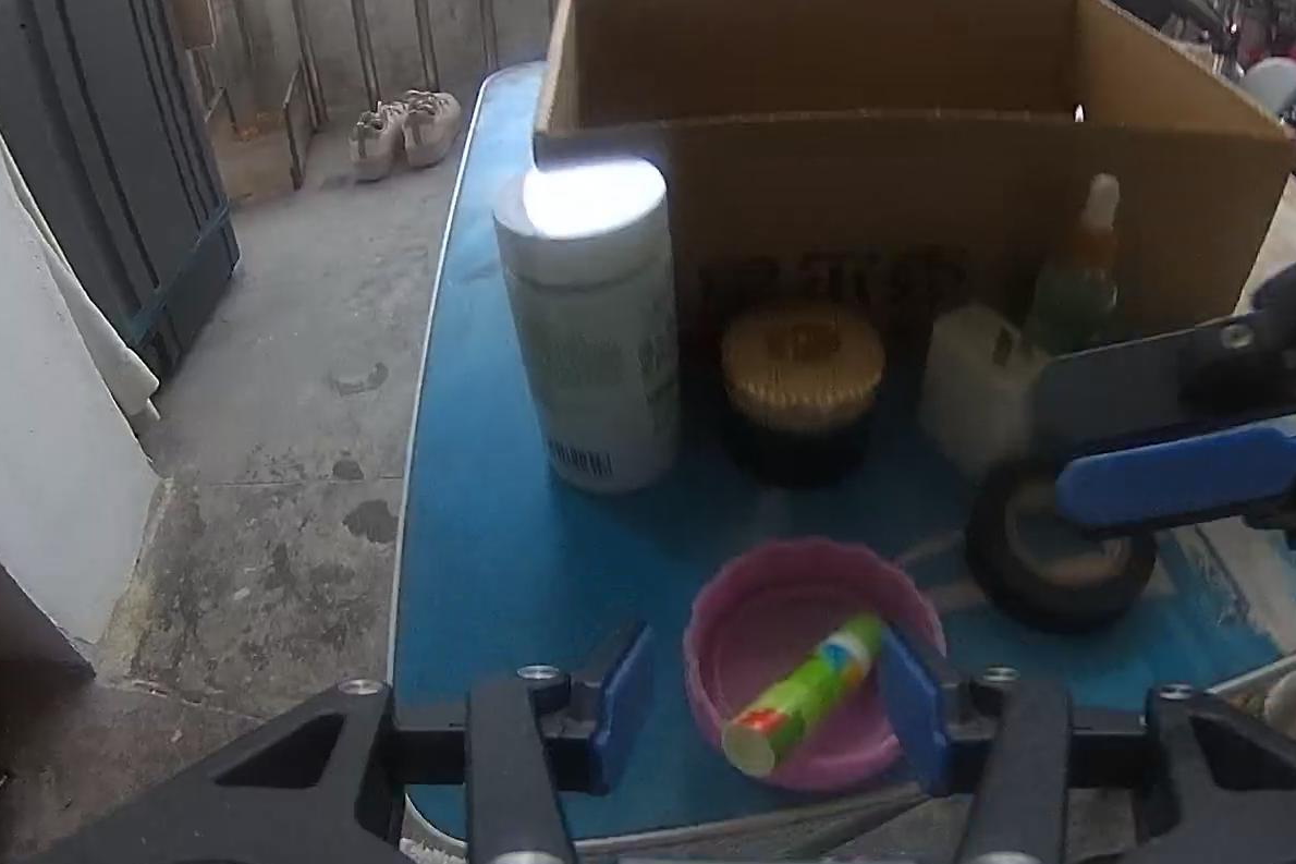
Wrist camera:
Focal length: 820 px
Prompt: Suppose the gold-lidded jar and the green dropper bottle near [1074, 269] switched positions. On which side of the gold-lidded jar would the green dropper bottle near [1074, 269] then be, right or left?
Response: left

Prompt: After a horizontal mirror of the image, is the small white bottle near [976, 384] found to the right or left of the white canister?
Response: left

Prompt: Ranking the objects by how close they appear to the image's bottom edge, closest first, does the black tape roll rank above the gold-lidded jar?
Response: yes

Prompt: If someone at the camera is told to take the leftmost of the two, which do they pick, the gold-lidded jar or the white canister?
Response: the white canister

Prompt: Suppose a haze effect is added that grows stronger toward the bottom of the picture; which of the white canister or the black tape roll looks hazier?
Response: the black tape roll

